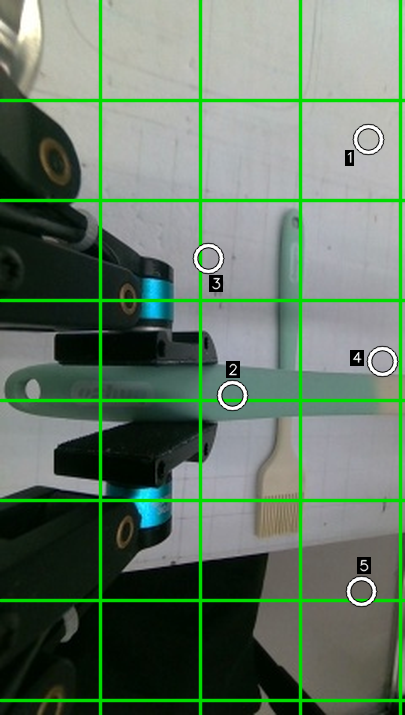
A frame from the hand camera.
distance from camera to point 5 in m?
1.072 meters

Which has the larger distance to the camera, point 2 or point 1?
point 1

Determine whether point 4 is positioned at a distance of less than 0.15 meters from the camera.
no

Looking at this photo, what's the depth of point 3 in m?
0.212 meters

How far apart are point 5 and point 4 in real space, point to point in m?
1.117 meters

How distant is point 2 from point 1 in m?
0.237 meters

